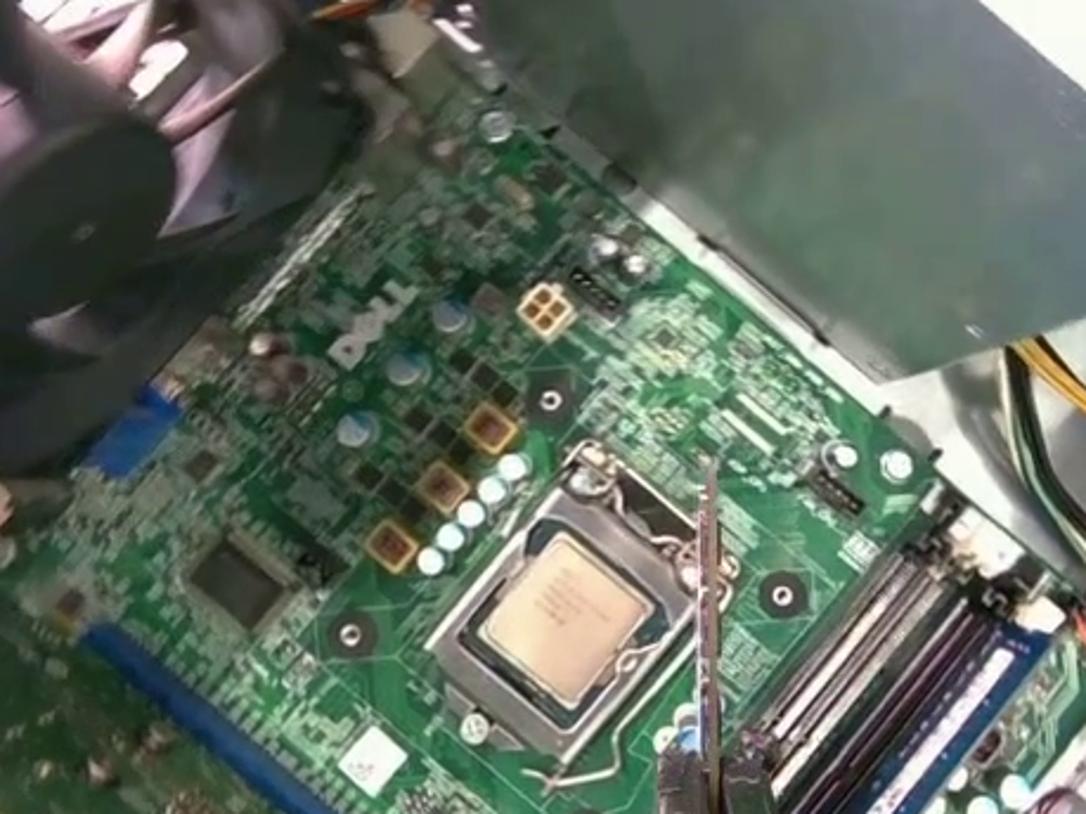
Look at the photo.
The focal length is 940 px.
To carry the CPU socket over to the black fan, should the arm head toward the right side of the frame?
no
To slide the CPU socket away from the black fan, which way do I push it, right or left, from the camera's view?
right
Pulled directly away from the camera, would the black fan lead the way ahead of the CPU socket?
no
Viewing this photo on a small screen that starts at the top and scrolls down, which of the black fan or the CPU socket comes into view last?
the CPU socket
